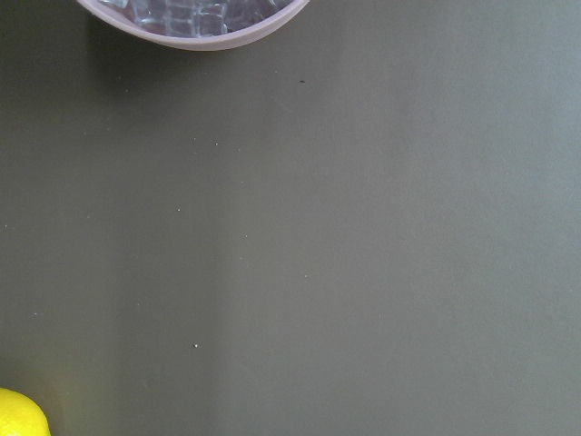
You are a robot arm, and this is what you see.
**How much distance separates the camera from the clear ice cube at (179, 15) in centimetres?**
28.6

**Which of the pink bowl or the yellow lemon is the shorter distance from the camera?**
pink bowl

